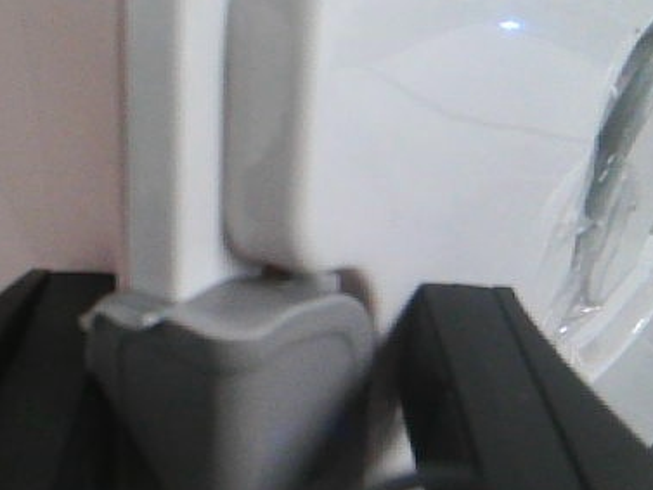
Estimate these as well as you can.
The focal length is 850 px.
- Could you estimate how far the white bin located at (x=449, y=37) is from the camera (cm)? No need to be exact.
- approx. 11 cm
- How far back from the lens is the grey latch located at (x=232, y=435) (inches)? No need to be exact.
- approx. 3 in
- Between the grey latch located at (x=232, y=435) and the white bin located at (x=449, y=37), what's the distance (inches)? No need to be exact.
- approx. 2 in
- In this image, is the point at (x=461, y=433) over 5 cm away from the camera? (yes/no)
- yes
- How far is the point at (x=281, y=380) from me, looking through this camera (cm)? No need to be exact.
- approx. 9 cm
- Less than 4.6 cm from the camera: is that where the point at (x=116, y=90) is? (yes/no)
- no
